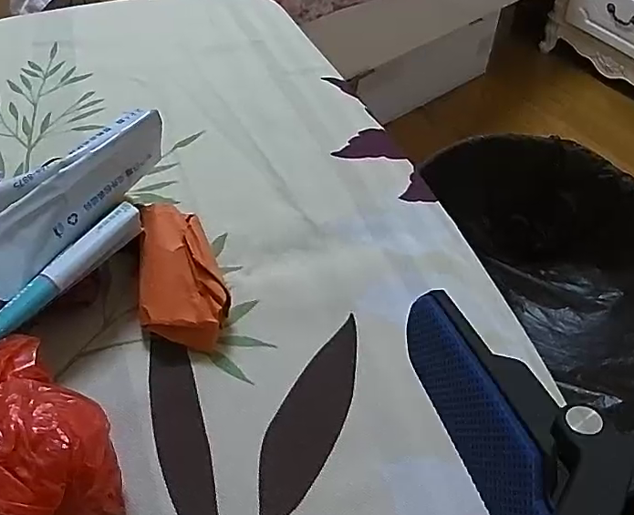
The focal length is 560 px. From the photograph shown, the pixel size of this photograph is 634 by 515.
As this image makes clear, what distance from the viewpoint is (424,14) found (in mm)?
1128

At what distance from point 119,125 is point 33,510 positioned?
145 mm

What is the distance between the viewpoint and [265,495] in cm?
17.9

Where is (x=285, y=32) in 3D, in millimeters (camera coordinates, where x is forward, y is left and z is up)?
(391, 19, 165)

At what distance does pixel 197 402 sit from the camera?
7.73 inches

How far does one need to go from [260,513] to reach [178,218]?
0.116 metres

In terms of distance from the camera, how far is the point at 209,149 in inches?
11.36

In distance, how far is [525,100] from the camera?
157.0 centimetres

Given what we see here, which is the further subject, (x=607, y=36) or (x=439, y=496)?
(x=607, y=36)

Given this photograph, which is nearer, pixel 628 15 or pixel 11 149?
pixel 11 149

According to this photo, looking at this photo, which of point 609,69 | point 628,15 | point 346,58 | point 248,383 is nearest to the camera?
point 248,383

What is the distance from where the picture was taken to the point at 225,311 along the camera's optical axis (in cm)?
21.1

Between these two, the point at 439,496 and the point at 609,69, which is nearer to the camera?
the point at 439,496

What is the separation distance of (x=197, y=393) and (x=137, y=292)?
52mm

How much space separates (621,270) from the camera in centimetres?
44.8

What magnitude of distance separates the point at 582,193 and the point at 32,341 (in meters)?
0.449

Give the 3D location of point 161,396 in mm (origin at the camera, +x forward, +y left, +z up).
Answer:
(195, 54, -52)

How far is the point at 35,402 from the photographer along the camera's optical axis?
0.461 feet

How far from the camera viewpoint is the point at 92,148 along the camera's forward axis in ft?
0.640

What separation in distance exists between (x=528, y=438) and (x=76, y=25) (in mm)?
403

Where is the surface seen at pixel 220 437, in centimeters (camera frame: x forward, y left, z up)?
(19.0, 3.1, -6.5)

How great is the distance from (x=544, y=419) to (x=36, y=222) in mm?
175

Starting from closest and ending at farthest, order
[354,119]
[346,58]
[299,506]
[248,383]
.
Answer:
[299,506]
[248,383]
[354,119]
[346,58]
